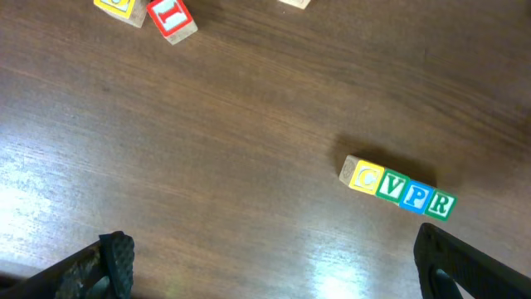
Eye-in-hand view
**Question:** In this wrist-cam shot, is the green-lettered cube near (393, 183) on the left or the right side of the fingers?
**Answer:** I'm going with right.

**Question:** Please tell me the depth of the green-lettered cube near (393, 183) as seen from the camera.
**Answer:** Depth: 10.6 inches.

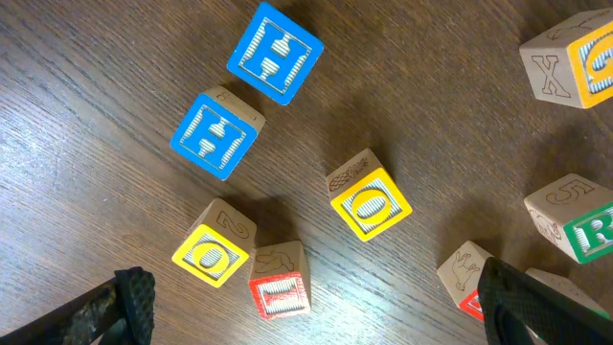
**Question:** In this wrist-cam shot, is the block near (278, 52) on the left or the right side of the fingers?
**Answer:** I'm going with left.

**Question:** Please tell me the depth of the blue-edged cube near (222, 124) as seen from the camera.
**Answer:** Depth: 5.4 inches.

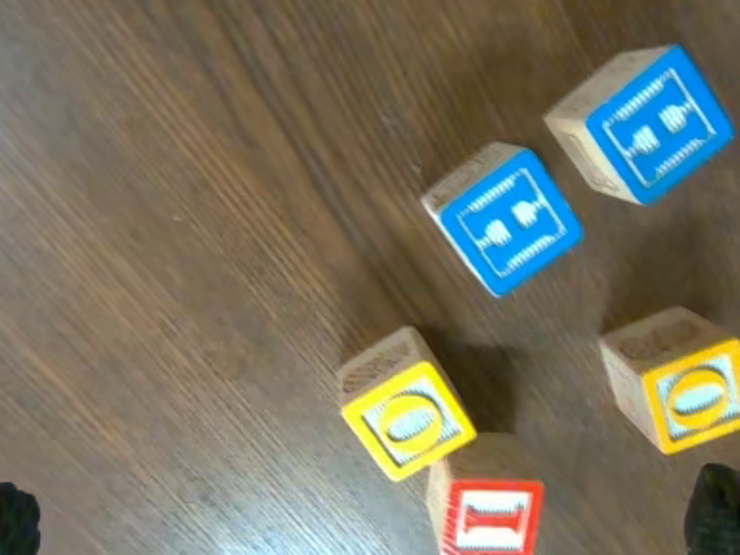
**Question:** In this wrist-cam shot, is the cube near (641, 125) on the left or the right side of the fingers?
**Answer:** I'm going with right.

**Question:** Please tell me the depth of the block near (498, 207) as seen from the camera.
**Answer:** Depth: 6.5 inches.

